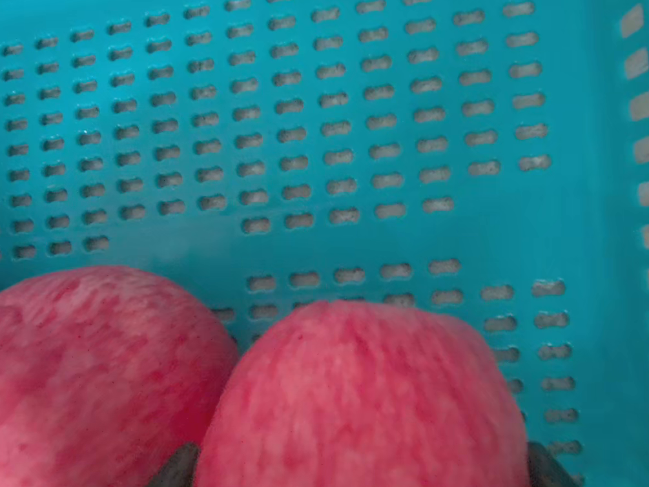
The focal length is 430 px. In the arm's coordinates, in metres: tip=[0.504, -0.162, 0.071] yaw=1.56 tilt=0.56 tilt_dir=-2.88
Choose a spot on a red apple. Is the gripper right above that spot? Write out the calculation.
Red apple: at (360, 474)
Spot straight below the gripper: (361, 455)
Gap right in the picture: about 0.004 m
Gap up in the picture: about 0.010 m (measured parallel to the ground, though from here the point appears below the landing spot)
Picture right, in the arm's axes = (cos(yaw), sin(yaw)) = (cos(1.56), sin(1.56)) = (0.011, 1.000)
Picture up, in the arm's axes = (-sin(yaw), cos(yaw)) = (-1.000, 0.011)
Move = gap right * picture right + gap up * picture up = 0.004 * (0.011, 1.000) + 0.010 * (-1.000, 0.011) = (-0.010, 0.004) m
Goal = tip + move = (0.504, -0.162) + (-0.010, 0.004) = (0.494, -0.158) m
Length of the move = sqrt((-0.010)^2 + 0.004^2) = 0.011 m
Lined up (within 0.02 m)? 0.011 < 0.02, so yes
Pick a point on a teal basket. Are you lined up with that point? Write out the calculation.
Teal basket: at (562, 73)
Spot straight below the gripper: (361, 455)
Gap right in the picture: about 0.055 m
Gap up in the picture: about 0.094 m
Picture right, in the arm's axes = (cos(yaw), sin(yaw)) = (cos(1.56), sin(1.56)) = (0.011, 1.000)
Picture up, in the arm's axes = (-sin(yaw), cos(yaw)) = (-1.000, 0.011)
Move = gap right * picture right + gap up * picture up = 0.055 * (0.011, 1.000) + 0.094 * (-1.000, 0.011) = (-0.093, 0.056) m
Goal = tip + move = (0.504, -0.162) + (-0.093, 0.056) = (0.411, -0.106) m
Length of the move = sqrt((-0.093)^2 + 0.056^2) = 0.109 m
Lined up (within 0.02 m)? 0.109 >= 0.02, so no
